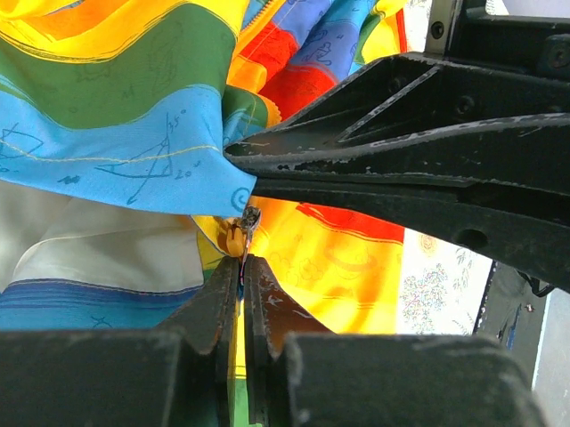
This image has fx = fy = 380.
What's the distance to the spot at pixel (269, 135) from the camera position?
Approximately 13 cm.
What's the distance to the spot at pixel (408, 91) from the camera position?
Approximately 13 cm.
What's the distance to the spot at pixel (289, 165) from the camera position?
Approximately 12 cm.
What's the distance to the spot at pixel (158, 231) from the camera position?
Approximately 20 cm.
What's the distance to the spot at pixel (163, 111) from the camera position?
Approximately 12 cm.
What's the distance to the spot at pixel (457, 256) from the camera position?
Approximately 42 cm.
